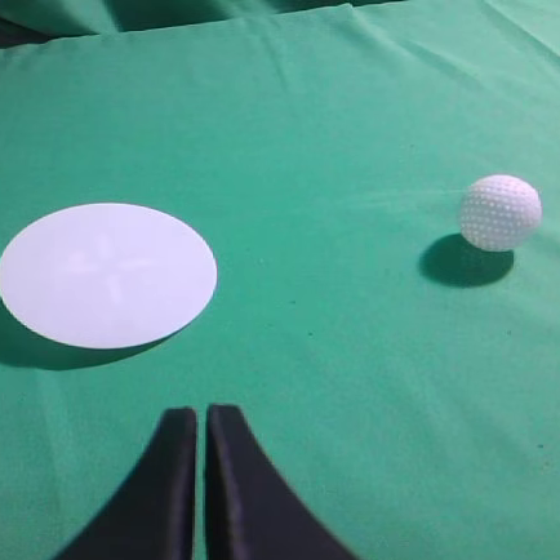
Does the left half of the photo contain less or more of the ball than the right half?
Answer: Less.
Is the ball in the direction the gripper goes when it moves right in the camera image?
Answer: Yes.
